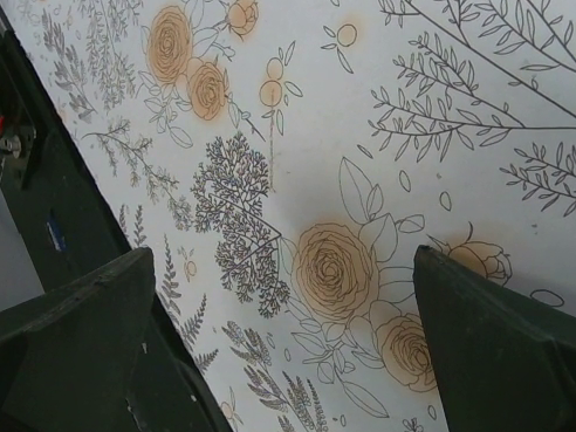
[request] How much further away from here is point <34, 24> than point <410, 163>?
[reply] ~19.6 cm
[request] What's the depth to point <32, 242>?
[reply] ~39.2 cm
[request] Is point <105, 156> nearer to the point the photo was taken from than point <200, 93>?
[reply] no
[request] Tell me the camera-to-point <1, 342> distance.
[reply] ~7.4 cm
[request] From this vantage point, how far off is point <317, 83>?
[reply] ~17.5 cm
